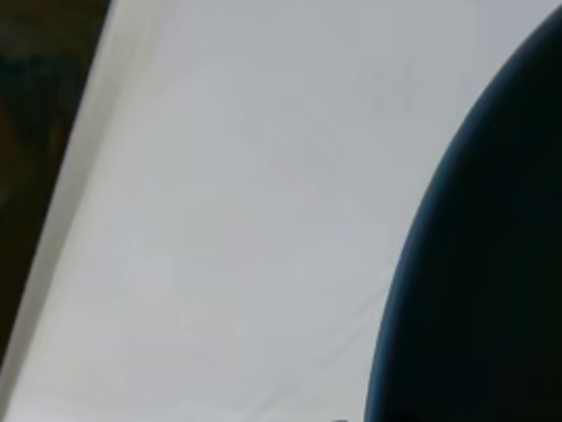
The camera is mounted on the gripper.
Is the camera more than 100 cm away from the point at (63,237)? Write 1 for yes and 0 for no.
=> 0
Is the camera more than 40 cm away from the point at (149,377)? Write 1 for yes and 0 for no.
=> 1
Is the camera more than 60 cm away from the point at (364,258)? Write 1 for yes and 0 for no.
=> 0
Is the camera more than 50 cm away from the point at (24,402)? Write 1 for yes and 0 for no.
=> 1
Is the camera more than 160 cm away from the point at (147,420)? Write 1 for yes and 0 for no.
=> 0
